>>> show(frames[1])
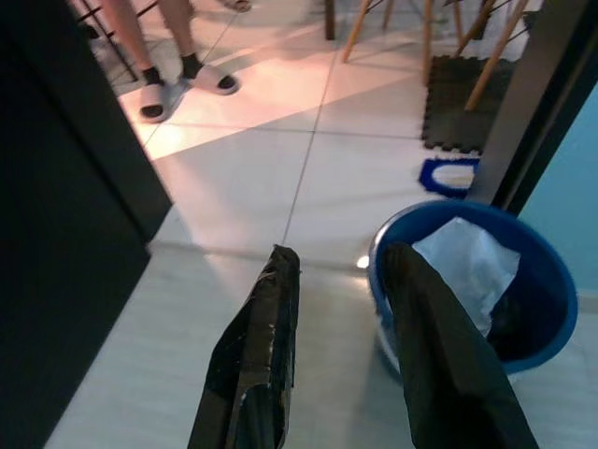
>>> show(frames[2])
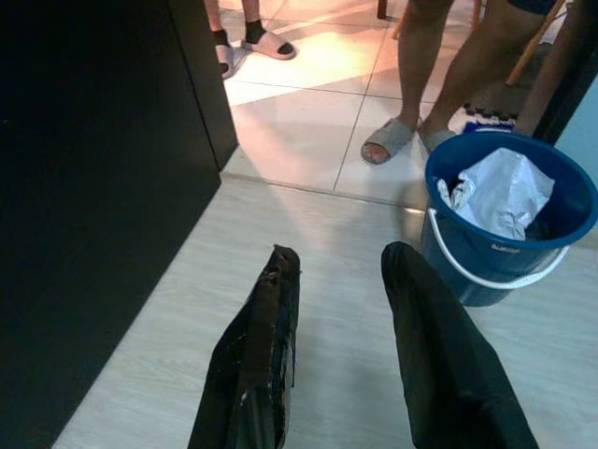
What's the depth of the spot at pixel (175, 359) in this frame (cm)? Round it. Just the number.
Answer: 80
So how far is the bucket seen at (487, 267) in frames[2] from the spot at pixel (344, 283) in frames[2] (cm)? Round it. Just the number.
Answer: 32
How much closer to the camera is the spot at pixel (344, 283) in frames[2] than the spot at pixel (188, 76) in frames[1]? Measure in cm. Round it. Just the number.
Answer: 51
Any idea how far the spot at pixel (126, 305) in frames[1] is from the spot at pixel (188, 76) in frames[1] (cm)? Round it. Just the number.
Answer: 89
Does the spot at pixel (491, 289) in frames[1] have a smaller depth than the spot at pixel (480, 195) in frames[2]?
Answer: Yes
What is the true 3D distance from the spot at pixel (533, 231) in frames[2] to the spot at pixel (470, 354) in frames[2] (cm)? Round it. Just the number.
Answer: 82
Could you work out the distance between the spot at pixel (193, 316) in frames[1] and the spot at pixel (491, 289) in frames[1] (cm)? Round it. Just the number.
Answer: 60
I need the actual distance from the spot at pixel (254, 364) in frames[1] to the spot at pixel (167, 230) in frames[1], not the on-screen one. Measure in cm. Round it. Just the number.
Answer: 99
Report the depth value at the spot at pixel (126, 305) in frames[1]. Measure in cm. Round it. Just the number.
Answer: 87
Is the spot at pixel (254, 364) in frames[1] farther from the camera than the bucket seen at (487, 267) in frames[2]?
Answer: No
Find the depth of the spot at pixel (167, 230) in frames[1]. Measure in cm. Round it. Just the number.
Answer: 99
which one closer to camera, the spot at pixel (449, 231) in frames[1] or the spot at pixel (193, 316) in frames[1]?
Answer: spot at pixel (449, 231) in frames[1]
